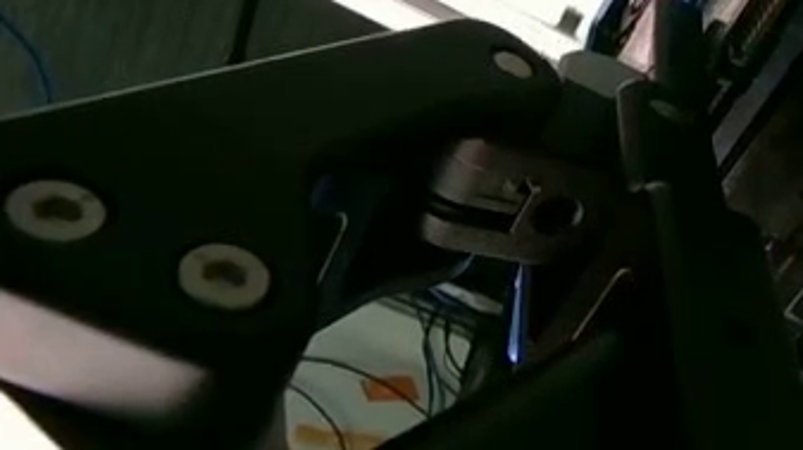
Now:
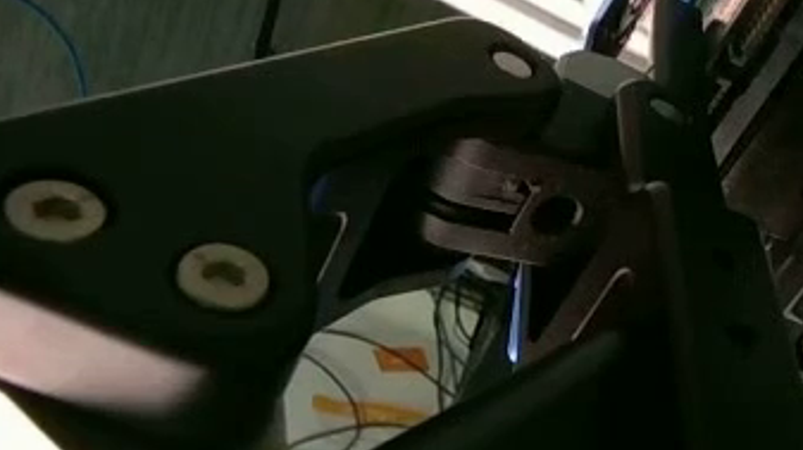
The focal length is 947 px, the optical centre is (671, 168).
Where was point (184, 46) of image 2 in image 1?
[156, 59]
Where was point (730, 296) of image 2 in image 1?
on the gripper
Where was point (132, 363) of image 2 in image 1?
on the gripper
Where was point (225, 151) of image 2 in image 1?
on the gripper
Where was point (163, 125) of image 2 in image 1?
on the gripper
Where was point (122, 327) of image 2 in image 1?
on the gripper
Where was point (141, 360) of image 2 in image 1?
on the gripper
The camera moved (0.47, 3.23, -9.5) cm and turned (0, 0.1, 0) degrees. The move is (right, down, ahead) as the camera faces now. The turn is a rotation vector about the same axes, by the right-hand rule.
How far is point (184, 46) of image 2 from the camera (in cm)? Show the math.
Same point in image 1: (156, 59)
Lens distortion: small
With the camera's turn undone = (156, 59) rotated by (0, -0.1, 0) degrees = (154, 59)
Parallax in x = 154 - 184 = -30 px
Pixels from centre = 154 - 671 = -517 px
Depth = (focal length * move right - pixels from centre * move ahead) / parallax = (947 * 0.47 - (-517) * (-9.5)) / (-30) = (445.09 - 4911.5) / (-30) = -4466.41 / (-30) = 148.9 cm
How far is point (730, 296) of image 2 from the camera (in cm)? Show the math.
Same point in image 1: it moves with the camera, so can't triangulate
Depth: about 9.1 cm
